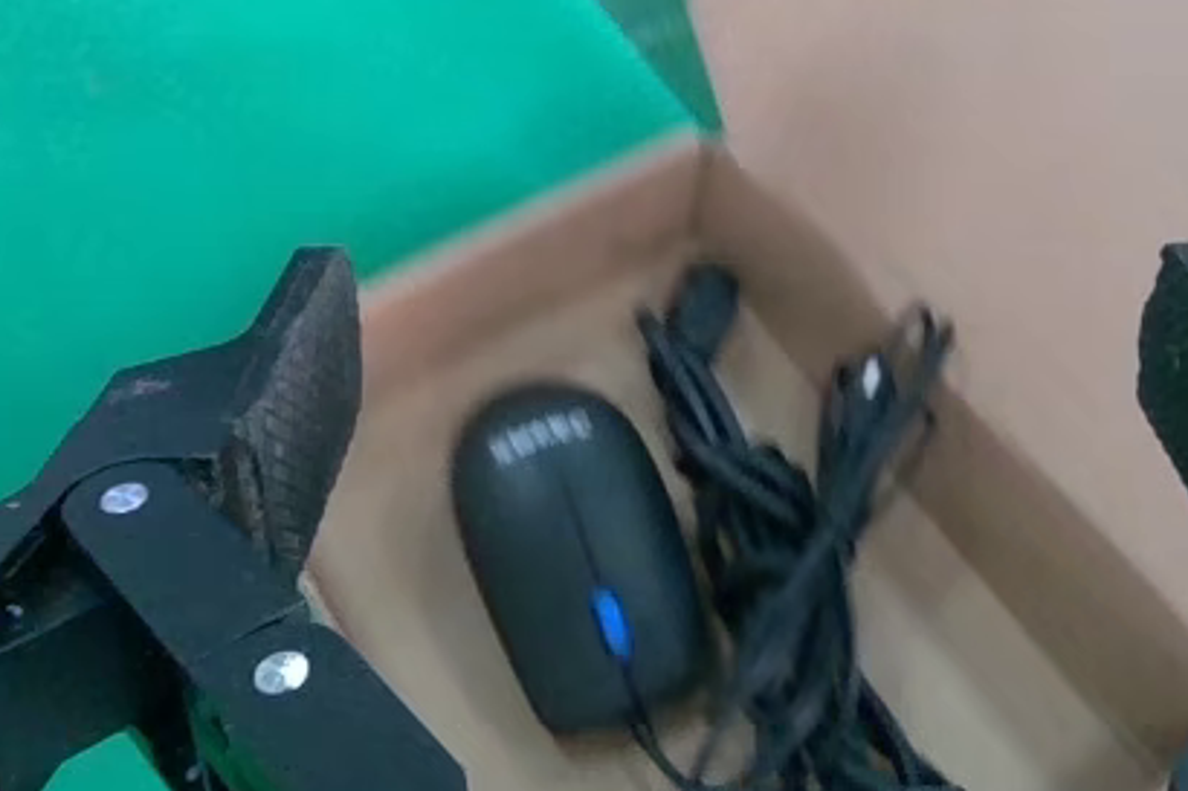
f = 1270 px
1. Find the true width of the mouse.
Around 2.3 inches across.
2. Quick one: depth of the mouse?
It's roughly 13.7 inches from the lens.
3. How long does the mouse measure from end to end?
I'd put the mouse at 3.8 inches.
